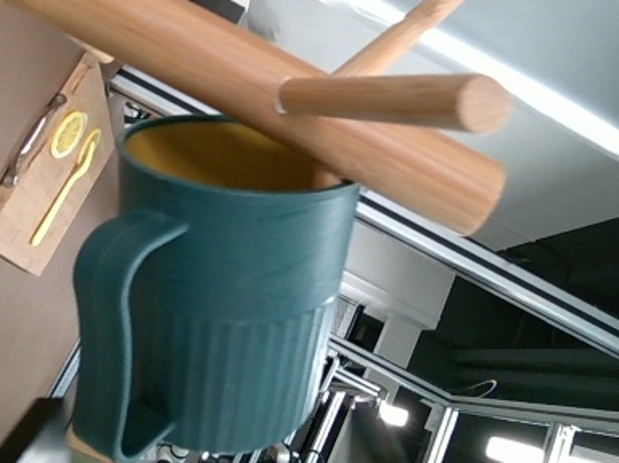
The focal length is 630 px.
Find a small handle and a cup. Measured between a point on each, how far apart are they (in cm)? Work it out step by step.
Small handle: at (121, 428), depth ≈ 17.0 cm
Cup: at (206, 288), depth ≈ 17.2 cm
Gap in the image plane ≈ 4.5 cm
Depth gap = 17.2 − 17.0 = 0.2 cm
Straight-line distance = √(gap in the image plane² + depth gap²) = √(4.5² + 0.2²) = 4.5 cm
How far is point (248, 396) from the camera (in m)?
0.186
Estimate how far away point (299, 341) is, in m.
0.186
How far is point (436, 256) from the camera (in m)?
0.852
